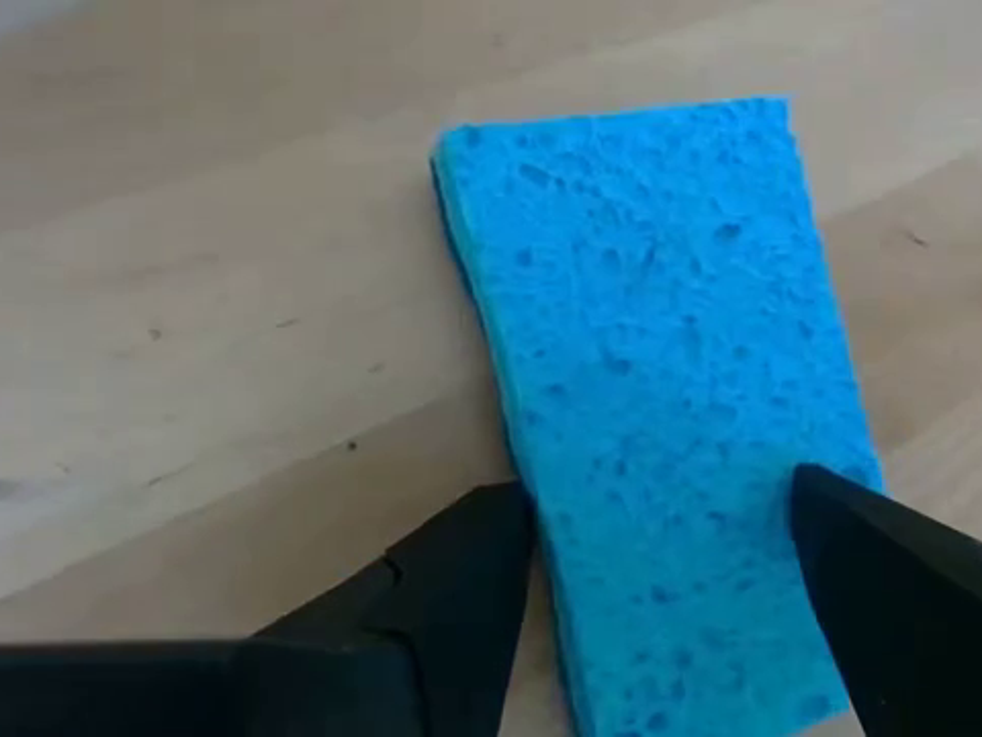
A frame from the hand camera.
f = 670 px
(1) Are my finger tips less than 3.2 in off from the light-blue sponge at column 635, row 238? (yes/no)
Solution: Yes
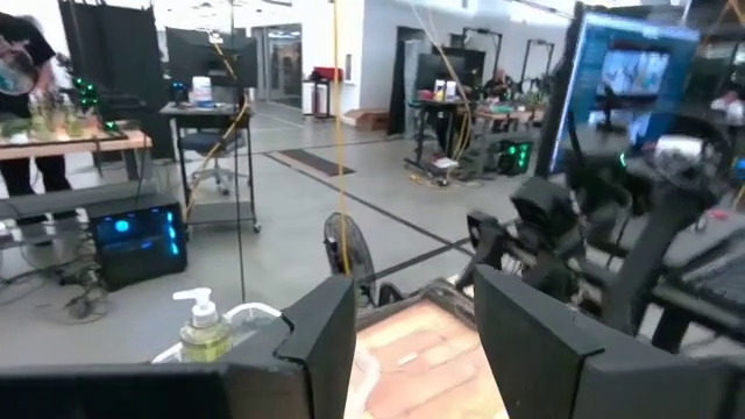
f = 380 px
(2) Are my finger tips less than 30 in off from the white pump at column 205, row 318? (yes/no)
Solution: Yes
